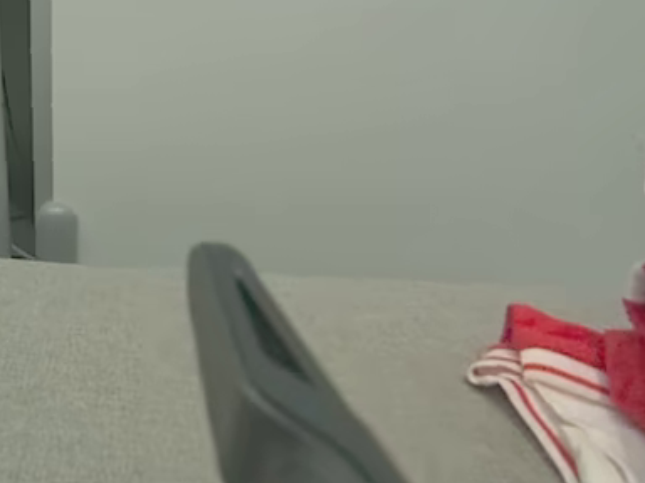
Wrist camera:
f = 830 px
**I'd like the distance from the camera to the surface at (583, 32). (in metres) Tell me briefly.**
About 0.735 meters from the camera.

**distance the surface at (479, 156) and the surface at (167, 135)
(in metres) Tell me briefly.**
I get 0.262 meters.

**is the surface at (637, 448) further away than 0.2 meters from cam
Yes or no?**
yes

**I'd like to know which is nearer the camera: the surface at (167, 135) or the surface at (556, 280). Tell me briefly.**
It's the surface at (167, 135).

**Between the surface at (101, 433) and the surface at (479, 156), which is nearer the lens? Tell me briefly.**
The surface at (101, 433) is in front.

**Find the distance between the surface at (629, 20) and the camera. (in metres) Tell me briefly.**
0.737 meters or so.

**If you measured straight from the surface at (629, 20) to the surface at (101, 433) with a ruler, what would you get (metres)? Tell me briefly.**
0.591 meters or so.

